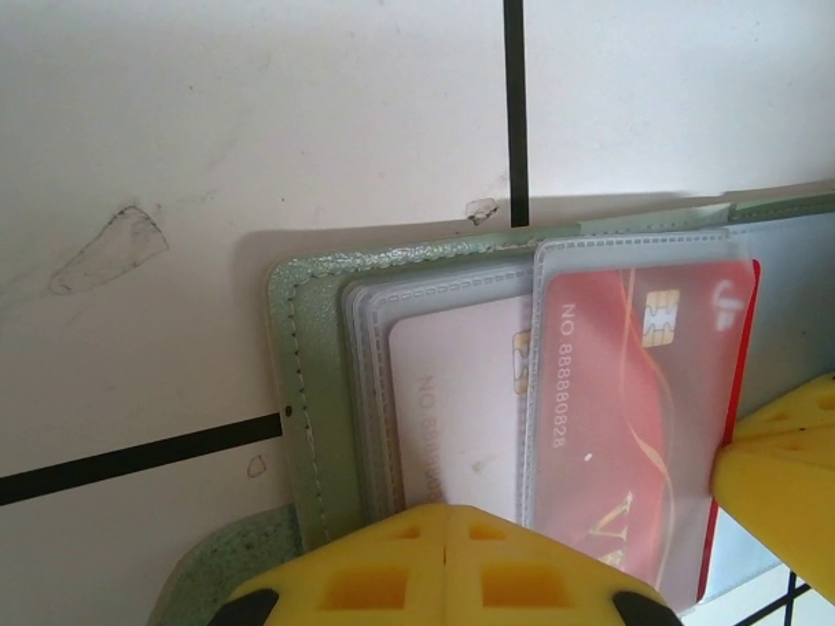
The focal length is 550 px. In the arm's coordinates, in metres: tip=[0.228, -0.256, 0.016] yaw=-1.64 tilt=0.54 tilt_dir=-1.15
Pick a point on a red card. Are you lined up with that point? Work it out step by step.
Red card: pixel (632, 413)
Going straight down, the gripper lands at: (422, 507)
Gap right in the image ≈ 0.042 m
Gap up in the image ≈ 0.014 m
Image right, in the arm's axes = (cos(yaw), sin(yaw)) = (cos(-1.64), sin(-1.64)) = (-0.069, -0.998)
Image up, in the arm's axes = (-sin(yaw), cos(yaw)) = (0.998, -0.069)
Move = gap right × image right + gap up × image up = 0.042 × (-0.069, -0.998) + 0.014 × (0.998, -0.069) = (0.011, -0.043) m
New position = tip + move = (0.228, -0.256) + (0.011, -0.043) = (0.239, -0.299) m
Length of the move = √(0.011² + (-0.043)²) = 0.044 m
Lined up (within 0.02 m)? 0.044 ≥ 0.02, so no
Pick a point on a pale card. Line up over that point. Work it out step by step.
Pale card: pixel (453, 398)
Going straight down, the gripper lands at: (422, 507)
Gap right in the image ≈ 0.002 m
Gap up in the image ≈ 0.023 m
Image right, in the arm's axes = (cos(yaw), sin(yaw)) = (cos(-1.64), sin(-1.64)) = (-0.069, -0.998)
Image up, in the arm's axes = (-sin(yaw), cos(yaw)) = (0.998, -0.069)
Move = gap right × image right + gap up × image up = 0.002 × (-0.069, -0.998) + 0.023 × (0.998, -0.069) = (0.023, -0.004) m
New position = tip + move = (0.228, -0.256) + (0.023, -0.004) = (0.251, -0.260) m
Length of the move = √(0.023² + (-0.004)²) = 0.023 m
Lined up before moving (within 0.02 m)? 0.023 ≥ 0.02, so no
